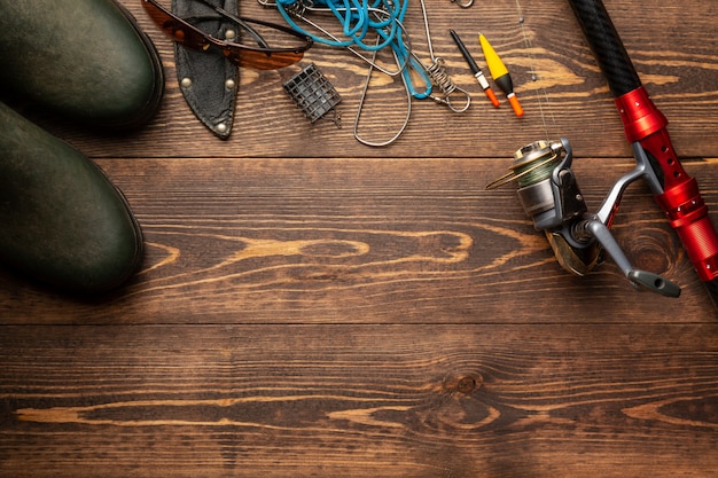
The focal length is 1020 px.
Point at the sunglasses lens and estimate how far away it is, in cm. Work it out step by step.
Location: (263, 59)
Edge pixels: (225, 55), (299, 60)
Span in the image = √((299 - 225)² + (60 - 55)²) = 74 px
True span ≈ 5.5 cm
Depth = focal length × true span / span in the image = 1020 × 5.5 / 74 = 75.8 cm
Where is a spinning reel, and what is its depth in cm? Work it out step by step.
Location: (574, 213)
Edge pixels: (516, 151), (677, 296)
Span in the image = √((677 - 516)² + (296 - 151)²) = 217 px
True span ≈ 15.3 cm
Depth = focal length × true span / span in the image = 1020 × 15.3 / 217 = 71.9 cm
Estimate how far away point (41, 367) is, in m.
0.756
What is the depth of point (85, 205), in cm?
72.5
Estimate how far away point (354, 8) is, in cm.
76.0
